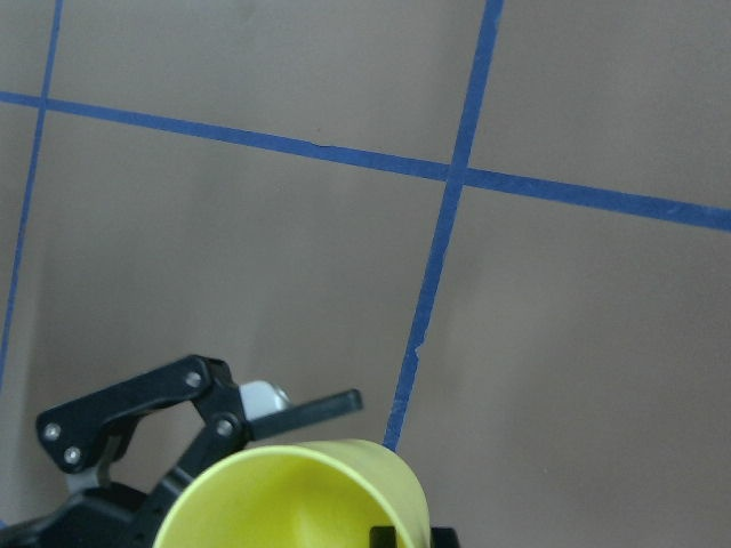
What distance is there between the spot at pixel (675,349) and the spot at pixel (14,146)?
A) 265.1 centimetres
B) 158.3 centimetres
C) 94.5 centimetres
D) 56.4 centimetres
D) 56.4 centimetres
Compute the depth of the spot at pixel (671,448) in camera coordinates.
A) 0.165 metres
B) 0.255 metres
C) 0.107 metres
B) 0.255 metres
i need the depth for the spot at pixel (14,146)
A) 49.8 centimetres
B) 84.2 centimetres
A) 49.8 centimetres
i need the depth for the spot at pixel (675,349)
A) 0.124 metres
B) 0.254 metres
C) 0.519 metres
B) 0.254 metres
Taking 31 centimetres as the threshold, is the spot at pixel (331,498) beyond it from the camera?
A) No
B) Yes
A) No
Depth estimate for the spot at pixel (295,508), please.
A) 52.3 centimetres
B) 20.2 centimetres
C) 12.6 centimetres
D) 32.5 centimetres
B) 20.2 centimetres
